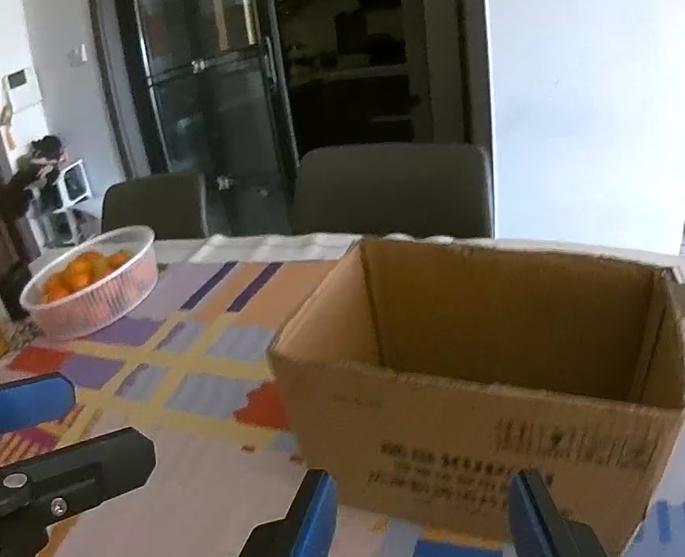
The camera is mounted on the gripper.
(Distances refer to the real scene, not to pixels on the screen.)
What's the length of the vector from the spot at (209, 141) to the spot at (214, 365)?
~158.0 cm
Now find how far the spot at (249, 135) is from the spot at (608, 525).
~181.6 cm
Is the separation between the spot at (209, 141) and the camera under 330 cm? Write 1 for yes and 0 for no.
1
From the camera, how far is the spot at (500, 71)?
~121.1 cm
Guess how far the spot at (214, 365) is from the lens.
~53.2 cm
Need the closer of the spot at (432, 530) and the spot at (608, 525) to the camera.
the spot at (608, 525)
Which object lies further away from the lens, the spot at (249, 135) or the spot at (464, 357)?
the spot at (249, 135)
